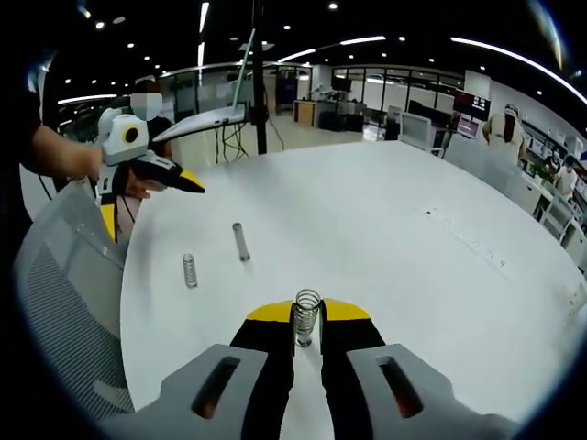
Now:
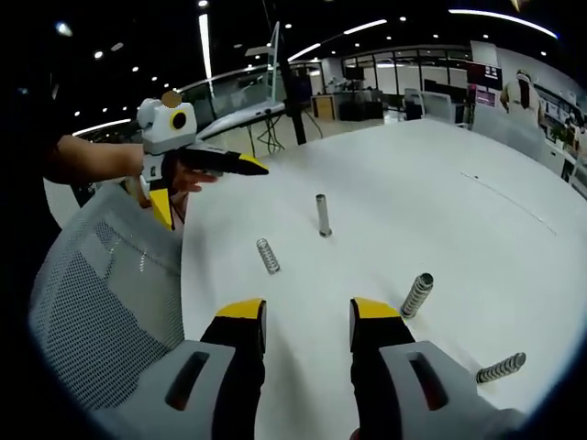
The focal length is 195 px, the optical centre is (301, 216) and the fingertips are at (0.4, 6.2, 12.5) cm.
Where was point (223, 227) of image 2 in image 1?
[163, 235]
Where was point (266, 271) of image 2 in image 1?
[185, 285]
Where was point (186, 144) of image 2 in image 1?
[138, 155]
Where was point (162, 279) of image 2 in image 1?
[113, 273]
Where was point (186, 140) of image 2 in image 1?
[138, 152]
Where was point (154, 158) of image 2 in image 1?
[108, 168]
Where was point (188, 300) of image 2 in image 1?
[127, 300]
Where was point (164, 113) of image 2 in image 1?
[119, 126]
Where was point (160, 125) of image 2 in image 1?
[114, 138]
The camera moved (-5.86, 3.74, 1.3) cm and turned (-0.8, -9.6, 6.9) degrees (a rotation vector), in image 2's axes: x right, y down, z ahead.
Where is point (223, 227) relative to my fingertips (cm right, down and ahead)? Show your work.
In image 1: (163, 235)
Lens distortion: too large to triangulate
Depth ≈ 31.3 cm
Right of the camera ≈ -13.3 cm
Down from the camera ≈ 1.9 cm
Offset = (right, down, depth) - fingertips = (-13.3, 1.9, 31.3) - (0.4, 6.2, 12.5) = (-13.7, -4.3, 18.8) cm
Between the fingers? no
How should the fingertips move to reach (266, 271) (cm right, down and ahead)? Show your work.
In image 1: (185, 285)
Lens distortion: too large to triangulate
Depth ≈ 22.3 cm
Right of the camera ≈ -4.2 cm
Down from the camera ≈ 6.6 cm
Offset = (right, down, depth) - fingertips = (-4.2, 6.6, 22.3) - (0.4, 6.2, 12.5) = (-4.6, 0.4, 9.8) cm
Between the fingers? no
